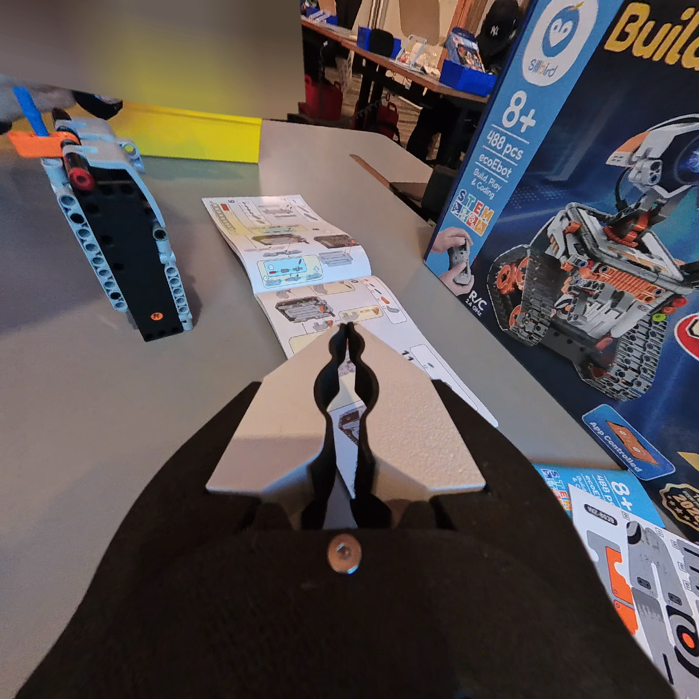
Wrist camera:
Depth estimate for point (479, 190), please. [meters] 0.265 meters
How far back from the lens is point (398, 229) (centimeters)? 39.8 centimeters
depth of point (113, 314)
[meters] 0.212 meters
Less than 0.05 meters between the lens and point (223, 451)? no
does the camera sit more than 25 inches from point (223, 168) no
